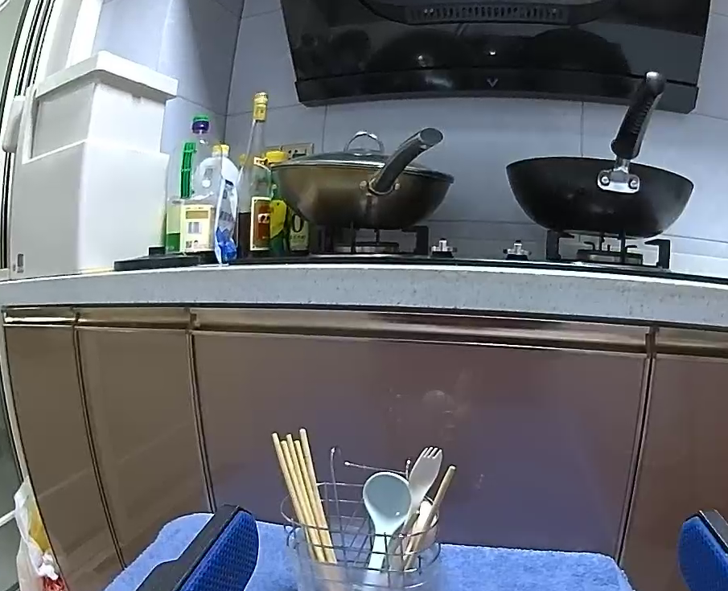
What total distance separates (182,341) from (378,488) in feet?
1.160

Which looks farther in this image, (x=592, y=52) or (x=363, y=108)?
(x=363, y=108)

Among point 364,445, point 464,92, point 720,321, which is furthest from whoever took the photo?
point 464,92

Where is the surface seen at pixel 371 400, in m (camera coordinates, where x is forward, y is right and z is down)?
(0.557, 0.007, 0.119)

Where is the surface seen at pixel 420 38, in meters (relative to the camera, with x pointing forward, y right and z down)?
(0.926, 0.089, -0.535)

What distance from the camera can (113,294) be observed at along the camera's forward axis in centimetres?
65.8

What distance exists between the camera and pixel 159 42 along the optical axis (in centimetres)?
91.1

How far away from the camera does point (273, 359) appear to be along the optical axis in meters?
0.590

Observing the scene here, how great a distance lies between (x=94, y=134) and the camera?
70.2 centimetres

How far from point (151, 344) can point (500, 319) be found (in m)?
0.468

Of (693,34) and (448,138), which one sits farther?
(448,138)

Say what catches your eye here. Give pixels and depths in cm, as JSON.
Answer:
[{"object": "worktop", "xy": [377, 288], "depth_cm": 53.3}, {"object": "lidded wok", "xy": [361, 188], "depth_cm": 75.3}, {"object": "black wok", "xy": [598, 194], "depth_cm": 63.1}, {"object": "pale blue spoon", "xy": [387, 496], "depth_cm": 41.4}, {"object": "utensil holder", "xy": [371, 589], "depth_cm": 38.1}]

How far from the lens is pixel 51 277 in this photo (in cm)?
71.1

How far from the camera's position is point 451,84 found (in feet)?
3.218

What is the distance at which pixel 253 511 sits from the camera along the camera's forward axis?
62.7 centimetres

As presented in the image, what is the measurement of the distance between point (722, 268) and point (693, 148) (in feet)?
0.922

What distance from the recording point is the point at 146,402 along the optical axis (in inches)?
26.21

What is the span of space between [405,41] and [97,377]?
842 mm
